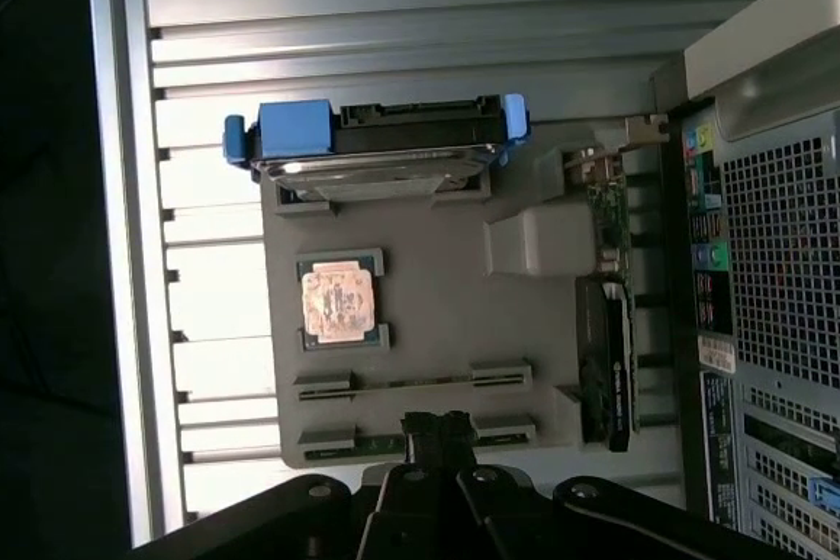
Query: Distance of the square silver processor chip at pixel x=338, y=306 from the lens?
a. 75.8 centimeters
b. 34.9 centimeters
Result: b
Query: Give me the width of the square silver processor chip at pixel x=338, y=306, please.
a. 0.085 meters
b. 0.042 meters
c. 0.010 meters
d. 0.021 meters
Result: b
